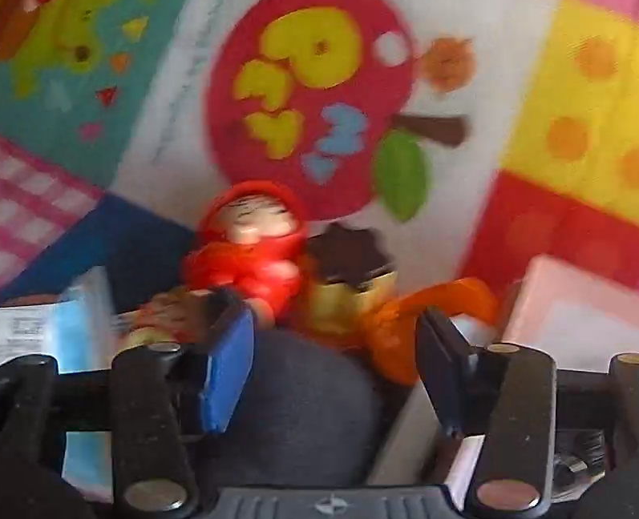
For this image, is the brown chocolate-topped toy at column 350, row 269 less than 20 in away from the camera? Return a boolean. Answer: true
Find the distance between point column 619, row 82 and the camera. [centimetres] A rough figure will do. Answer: approximately 27 cm
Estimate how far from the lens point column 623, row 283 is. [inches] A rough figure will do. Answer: approximately 11 in
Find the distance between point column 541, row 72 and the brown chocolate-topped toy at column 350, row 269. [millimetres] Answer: approximately 140 mm
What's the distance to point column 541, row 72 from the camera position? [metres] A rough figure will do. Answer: approximately 0.28 m
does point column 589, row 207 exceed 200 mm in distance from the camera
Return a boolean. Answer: true
